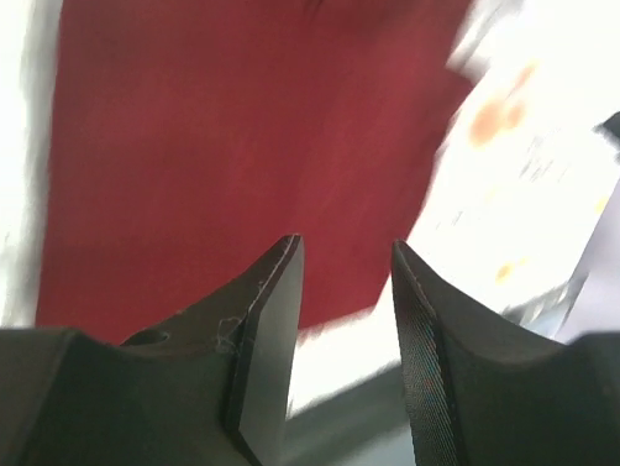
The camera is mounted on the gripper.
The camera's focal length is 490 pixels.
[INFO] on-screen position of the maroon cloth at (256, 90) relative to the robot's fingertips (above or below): Above
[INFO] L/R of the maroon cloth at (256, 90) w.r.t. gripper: Left
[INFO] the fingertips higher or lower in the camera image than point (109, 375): Higher
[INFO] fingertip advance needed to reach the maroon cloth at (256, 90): 9.4 cm
